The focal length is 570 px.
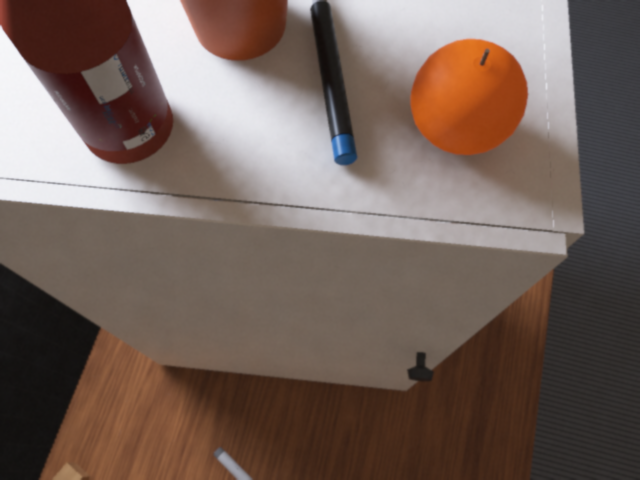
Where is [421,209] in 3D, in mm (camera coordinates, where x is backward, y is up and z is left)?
(-328, 18, -58)

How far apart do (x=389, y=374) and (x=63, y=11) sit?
0.624m

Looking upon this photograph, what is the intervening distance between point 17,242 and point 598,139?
6.745 ft

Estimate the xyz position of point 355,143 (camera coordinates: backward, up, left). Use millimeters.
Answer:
(-343, 58, -21)

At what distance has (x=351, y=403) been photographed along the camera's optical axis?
2.909 ft

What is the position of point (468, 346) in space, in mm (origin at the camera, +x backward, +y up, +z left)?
(-920, -172, -240)

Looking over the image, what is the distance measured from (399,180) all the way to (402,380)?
52.3 centimetres

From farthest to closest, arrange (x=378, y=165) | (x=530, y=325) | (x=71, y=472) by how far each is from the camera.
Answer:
(x=530, y=325), (x=71, y=472), (x=378, y=165)

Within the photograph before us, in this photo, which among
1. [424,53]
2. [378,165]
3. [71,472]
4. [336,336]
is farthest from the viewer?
[71,472]

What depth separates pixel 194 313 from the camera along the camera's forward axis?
0.545m

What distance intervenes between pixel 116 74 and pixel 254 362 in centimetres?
57.0

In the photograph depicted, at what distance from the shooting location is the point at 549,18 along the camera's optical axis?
379mm

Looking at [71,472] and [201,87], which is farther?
[71,472]

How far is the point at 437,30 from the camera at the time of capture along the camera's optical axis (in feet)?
1.231

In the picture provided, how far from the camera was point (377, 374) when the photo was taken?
0.772m

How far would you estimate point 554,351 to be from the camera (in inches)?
68.85

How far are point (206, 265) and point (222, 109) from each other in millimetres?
112

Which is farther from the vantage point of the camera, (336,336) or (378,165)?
(336,336)

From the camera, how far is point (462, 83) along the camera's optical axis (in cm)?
29.2

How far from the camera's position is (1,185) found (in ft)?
1.088

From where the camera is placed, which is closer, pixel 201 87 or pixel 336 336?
pixel 201 87

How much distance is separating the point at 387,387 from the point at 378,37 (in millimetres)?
624

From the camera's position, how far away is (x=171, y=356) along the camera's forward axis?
81.3 cm
